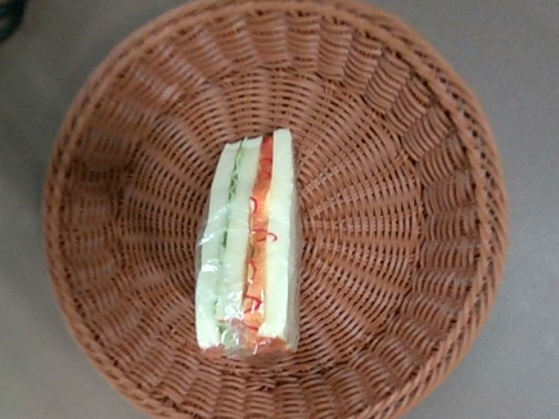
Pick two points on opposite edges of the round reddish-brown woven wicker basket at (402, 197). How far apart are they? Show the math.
Physical size ≈ 28.6 cm
Edges: (47, 233), (505, 205)
Size in pixels = √((505 − 47)² + (233 − 205)²) = 459 px
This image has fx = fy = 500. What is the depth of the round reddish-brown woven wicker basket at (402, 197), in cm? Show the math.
Depth = focal length × physical size / size in pixels = 500 × 28.6 / 459 = 31.2 cm
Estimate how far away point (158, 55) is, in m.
0.315
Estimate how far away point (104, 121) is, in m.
0.333
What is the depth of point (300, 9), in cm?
28.7
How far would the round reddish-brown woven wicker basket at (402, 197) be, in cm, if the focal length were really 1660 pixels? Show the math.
Depth = focal length × physical size / size in pixels = 1660 × 28.6 / 459 = 103.4 cm
